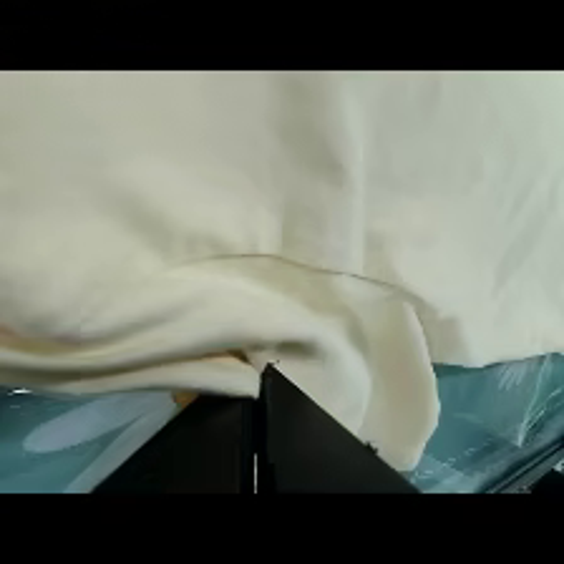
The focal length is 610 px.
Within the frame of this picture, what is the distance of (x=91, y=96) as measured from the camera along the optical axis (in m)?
0.12

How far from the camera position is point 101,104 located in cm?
11.9

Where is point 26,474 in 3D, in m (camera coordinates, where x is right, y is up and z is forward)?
(-0.058, -0.045, 0.150)

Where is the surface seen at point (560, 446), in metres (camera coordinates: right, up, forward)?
(0.313, -0.164, 0.638)

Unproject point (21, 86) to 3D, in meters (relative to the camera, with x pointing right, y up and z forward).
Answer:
(-0.043, 0.036, 0.108)

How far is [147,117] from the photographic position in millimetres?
128

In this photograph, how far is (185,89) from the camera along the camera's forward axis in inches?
5.18

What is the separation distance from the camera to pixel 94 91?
0.12 m

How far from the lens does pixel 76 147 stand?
12.0 cm

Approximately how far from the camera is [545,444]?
0.58 metres

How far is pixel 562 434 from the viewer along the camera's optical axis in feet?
2.03

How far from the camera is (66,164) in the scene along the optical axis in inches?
4.74
